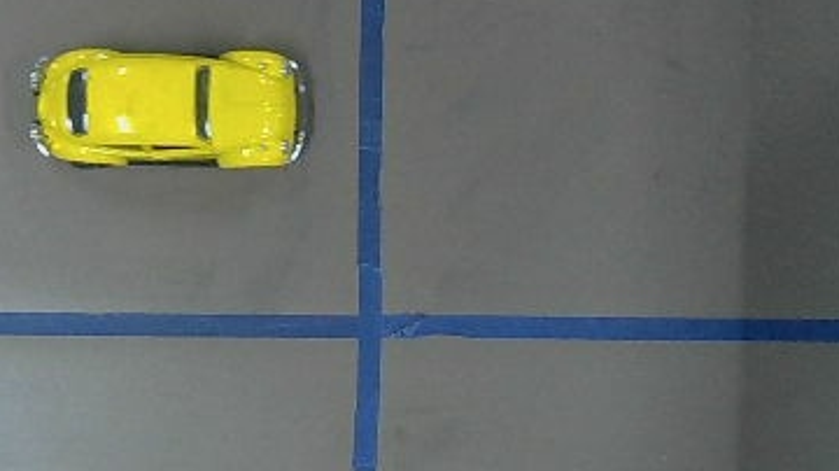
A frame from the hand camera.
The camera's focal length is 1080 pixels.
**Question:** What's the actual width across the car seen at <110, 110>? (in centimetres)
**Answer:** 4.3 centimetres

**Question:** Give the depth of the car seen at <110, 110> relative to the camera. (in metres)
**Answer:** 0.432 metres

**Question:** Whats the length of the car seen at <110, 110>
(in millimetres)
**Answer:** 110 millimetres

